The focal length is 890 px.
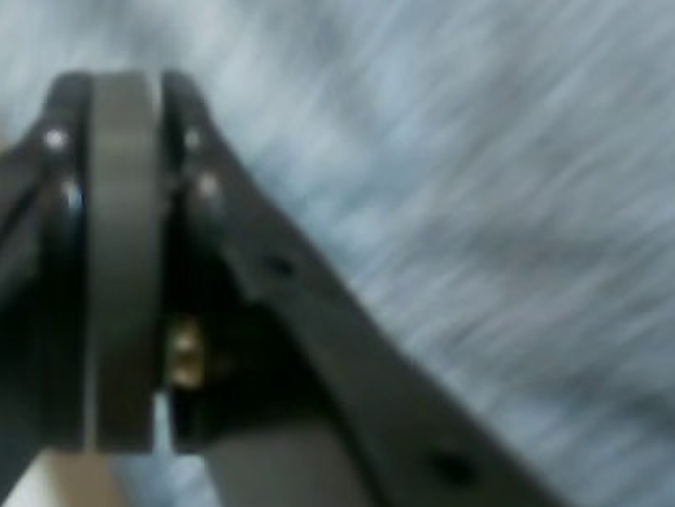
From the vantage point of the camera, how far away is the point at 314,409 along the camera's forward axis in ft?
0.24

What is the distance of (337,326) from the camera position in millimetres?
79

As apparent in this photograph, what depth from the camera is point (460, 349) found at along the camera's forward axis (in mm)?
183

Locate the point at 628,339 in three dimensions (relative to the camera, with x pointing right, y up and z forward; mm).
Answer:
(52, -15, 187)

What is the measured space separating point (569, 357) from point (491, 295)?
0.058ft

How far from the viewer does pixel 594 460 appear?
18.6cm

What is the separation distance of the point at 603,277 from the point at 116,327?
117 millimetres

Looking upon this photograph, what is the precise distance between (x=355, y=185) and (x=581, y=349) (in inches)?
2.03

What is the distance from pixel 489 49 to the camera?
0.641 ft

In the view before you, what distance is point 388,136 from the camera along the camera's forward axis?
18.5cm

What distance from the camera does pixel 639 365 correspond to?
0.19 metres

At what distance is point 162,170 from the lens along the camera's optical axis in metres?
0.10

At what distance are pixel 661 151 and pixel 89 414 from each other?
5.44 inches

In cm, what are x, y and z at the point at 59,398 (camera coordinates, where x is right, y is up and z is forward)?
(-3.2, -1.7, 10.0)
